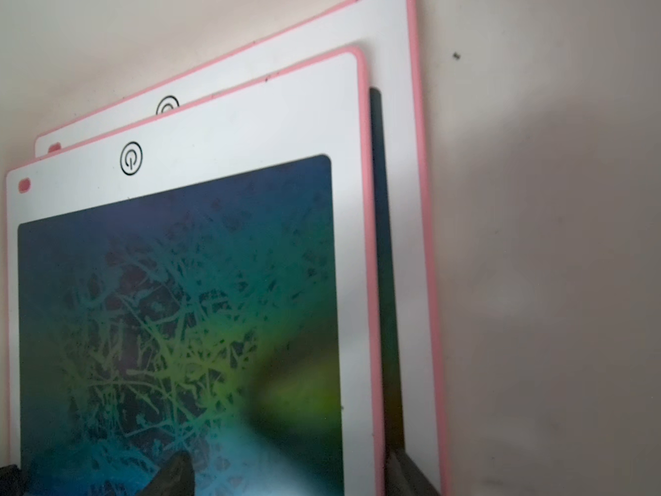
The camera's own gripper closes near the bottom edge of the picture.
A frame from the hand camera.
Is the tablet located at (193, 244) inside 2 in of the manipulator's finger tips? no
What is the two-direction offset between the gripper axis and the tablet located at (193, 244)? left 1.4 in / up 1.9 in
